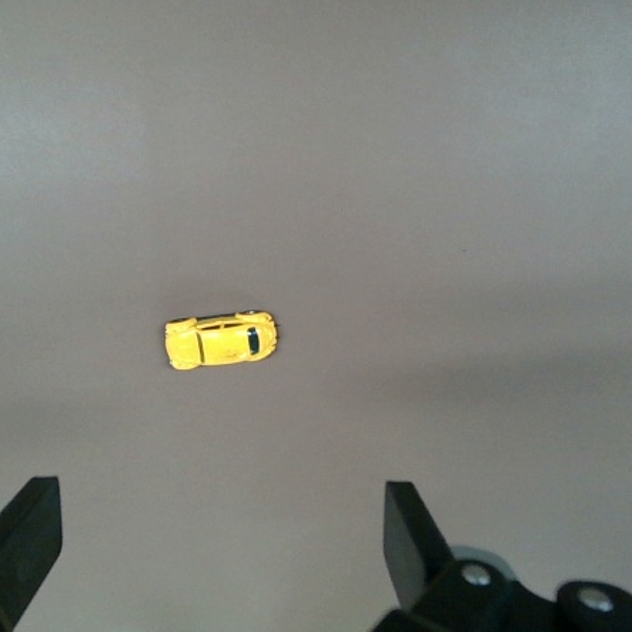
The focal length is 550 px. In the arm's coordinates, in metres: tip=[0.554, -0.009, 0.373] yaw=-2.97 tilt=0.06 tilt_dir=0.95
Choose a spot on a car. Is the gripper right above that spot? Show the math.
Car: pixel (218, 343)
Going straight down, the gripper lands at: (263, 293)
Gap right in the picture: about -0.041 m
Gap up in the picture: about -0.042 m
Picture right, in the arm's axes = (cos(yaw), sin(yaw)) = (cos(-2.97), sin(-2.97)) = (-0.985, -0.171)
Picture up, in the arm's axes = (-sin(yaw), cos(yaw)) = (0.171, -0.985)
Move = gap right * picture right + gap up * picture up = -0.041 * (-0.985, -0.171) + (-0.042) * (0.171, -0.985) = (0.033, 0.048) m
Goal = tip + move = (0.554, -0.009) + (0.033, 0.048) = (0.587, 0.039) m
Length of the move = sqrt(0.033^2 + 0.048^2) = 0.058 m
Lined up (within 0.02 m)? 0.058 >= 0.02, so no
